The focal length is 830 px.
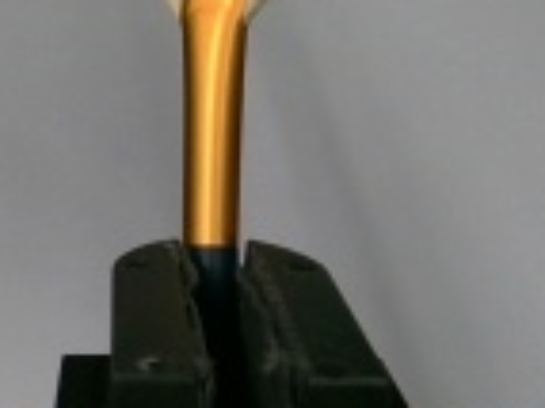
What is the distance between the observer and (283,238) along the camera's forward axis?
1.127 feet

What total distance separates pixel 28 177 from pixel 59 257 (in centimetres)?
4.4

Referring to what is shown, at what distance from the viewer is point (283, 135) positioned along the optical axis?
14.81 inches

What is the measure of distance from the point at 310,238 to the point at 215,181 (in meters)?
0.255

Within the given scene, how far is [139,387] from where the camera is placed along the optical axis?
71mm

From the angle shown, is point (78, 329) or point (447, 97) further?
point (447, 97)

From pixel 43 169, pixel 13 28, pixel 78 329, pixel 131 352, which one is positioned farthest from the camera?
pixel 13 28

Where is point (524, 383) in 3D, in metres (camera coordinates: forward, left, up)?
(0.319, -0.090, -0.066)

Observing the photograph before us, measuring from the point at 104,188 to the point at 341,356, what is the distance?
0.283 metres

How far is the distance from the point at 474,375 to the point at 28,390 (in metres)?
0.163

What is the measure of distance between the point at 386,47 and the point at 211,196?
0.340 meters

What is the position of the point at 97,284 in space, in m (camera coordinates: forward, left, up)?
(0.318, 0.069, -0.031)

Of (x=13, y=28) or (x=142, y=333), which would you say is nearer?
(x=142, y=333)

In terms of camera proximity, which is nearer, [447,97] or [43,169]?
[43,169]

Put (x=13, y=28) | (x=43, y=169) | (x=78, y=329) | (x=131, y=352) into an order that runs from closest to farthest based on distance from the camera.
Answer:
(x=131, y=352) → (x=78, y=329) → (x=43, y=169) → (x=13, y=28)

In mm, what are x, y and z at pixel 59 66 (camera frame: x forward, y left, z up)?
(384, 101, 65)

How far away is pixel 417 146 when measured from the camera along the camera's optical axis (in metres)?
0.382

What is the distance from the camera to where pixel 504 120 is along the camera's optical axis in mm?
399

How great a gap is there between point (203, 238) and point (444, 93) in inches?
12.86

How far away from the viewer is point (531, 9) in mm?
445

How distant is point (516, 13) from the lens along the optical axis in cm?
44.3

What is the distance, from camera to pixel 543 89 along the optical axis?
1.353 feet

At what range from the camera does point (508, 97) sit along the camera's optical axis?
40.7cm
